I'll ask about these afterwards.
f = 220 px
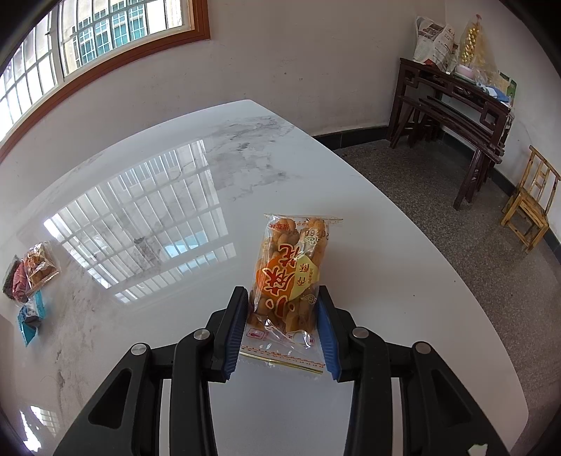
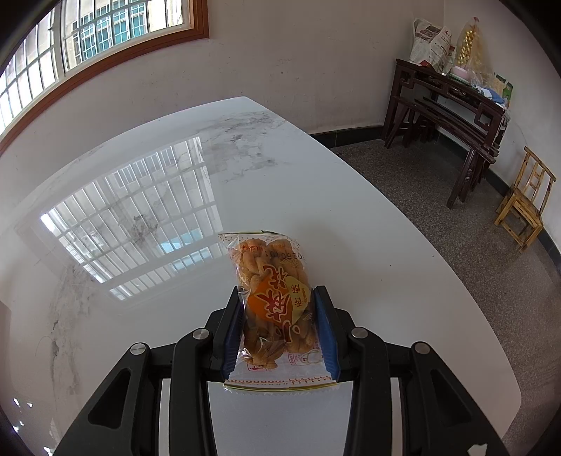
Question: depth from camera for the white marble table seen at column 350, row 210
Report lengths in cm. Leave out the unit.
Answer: 17.9

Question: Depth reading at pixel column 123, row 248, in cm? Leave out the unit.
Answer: 15.3

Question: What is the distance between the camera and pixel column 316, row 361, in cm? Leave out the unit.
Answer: 9.9

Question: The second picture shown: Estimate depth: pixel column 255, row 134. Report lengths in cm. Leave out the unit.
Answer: 27.8

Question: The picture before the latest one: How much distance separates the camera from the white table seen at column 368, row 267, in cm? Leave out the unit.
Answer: 14.2

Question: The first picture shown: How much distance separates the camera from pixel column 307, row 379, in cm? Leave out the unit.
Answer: 9.8

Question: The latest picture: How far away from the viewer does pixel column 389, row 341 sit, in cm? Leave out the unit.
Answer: 10.9

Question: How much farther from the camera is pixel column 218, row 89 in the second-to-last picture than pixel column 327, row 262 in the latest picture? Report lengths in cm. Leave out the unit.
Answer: 68.5

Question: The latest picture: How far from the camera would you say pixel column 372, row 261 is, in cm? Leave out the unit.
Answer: 14.6

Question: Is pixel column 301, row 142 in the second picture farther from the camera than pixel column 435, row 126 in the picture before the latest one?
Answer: no

